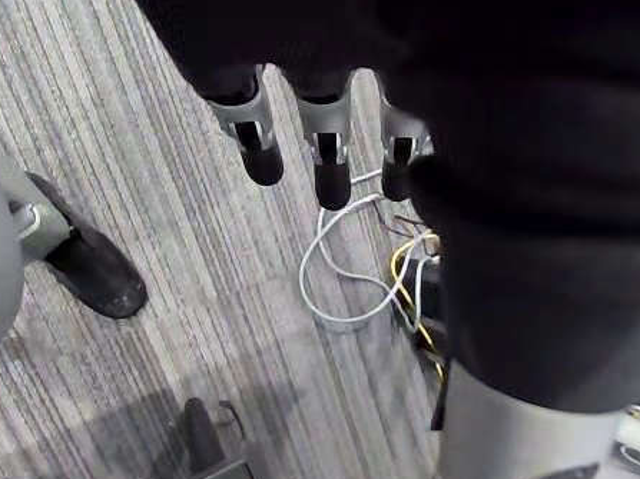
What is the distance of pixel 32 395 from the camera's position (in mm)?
553

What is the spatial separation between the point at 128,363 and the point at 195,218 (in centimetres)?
20.5

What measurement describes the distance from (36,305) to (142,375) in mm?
147

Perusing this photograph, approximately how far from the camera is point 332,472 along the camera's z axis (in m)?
0.672

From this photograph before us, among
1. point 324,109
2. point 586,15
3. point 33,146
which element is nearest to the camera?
point 586,15

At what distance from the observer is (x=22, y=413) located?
1.807ft

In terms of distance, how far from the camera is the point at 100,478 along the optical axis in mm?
580

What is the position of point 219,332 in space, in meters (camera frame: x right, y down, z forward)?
(-0.137, 0.132, 0.612)

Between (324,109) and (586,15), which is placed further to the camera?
(324,109)

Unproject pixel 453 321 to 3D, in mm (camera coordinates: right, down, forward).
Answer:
(19, 12, 58)

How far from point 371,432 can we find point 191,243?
16.31 inches

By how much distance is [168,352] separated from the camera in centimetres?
59.3

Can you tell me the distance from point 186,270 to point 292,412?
0.263 meters

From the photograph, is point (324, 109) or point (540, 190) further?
point (324, 109)

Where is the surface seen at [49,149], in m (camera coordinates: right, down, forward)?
(-0.315, -0.104, 0.561)

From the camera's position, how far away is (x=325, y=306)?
65.8cm

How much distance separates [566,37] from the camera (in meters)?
0.037

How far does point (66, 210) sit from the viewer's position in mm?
549

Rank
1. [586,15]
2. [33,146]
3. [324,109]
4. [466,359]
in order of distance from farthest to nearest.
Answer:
[33,146] → [324,109] → [466,359] → [586,15]

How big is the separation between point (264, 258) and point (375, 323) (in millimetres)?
210

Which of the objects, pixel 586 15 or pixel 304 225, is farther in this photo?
pixel 304 225

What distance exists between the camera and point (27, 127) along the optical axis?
1.816 ft

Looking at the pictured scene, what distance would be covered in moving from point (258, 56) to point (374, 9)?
28mm
